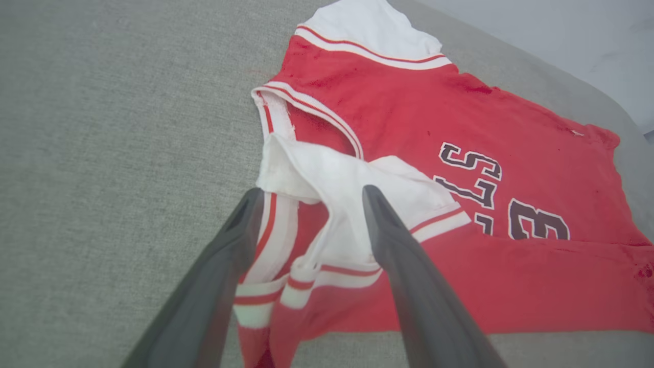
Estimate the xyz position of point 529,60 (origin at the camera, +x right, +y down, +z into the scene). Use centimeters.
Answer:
(33.7, -19.1, 39.7)

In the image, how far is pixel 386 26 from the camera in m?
0.270

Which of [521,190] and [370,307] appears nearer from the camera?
[370,307]

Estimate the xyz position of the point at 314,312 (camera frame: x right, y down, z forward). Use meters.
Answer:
(-0.006, 0.079, 0.142)

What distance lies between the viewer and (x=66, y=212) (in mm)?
133

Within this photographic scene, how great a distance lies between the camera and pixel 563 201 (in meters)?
0.253

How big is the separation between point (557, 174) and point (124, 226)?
1.295ft

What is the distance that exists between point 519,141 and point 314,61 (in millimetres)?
237

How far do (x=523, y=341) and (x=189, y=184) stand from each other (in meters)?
0.277

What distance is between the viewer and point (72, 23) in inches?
7.03

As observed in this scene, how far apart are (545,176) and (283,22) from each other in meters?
0.315

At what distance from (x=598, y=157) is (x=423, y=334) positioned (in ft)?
1.411

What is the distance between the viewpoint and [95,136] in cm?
15.0

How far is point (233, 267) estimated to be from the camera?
7.3 cm

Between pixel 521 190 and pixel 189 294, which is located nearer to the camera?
pixel 189 294

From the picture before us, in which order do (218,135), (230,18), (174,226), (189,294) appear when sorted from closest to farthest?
(189,294), (174,226), (218,135), (230,18)

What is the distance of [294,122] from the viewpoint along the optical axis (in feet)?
0.626

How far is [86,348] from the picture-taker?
0.377 feet

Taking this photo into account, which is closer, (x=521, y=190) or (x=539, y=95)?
(x=521, y=190)

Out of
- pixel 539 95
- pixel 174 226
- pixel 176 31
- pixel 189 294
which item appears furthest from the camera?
pixel 539 95

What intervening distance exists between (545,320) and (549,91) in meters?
0.328

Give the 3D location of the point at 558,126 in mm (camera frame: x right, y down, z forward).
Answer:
(299, -63, 309)

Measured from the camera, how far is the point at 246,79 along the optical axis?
0.650 feet
